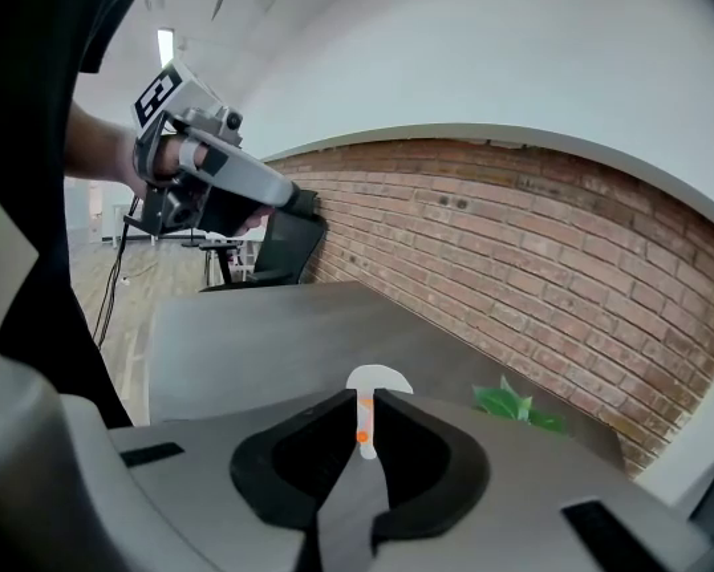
Check: the spot at pixel (263,142) nearer than 1 metre to camera? Return a boolean.

False

How far away from the viewer does the spot at pixel (401,143) sit? [meters]

0.761 metres.

Estimate the camera's range to the spot at pixel (507,248). [meters]

0.520 metres.

The spot at pixel (308,325): more than 1 metre from the lens or not? Return a boolean.

False

What is the depth value of the spot at pixel (524,284)? [meters]

0.488 metres.

distance from camera to the spot at pixel (539,309)? [meters]

0.456 metres.

The spot at pixel (360,173) is less than 0.4 metres from camera, true? Return a boolean.

False

Please estimate how far the spot at pixel (263,142) lies from the spot at pixel (360,173). [meters]

1.502 metres.

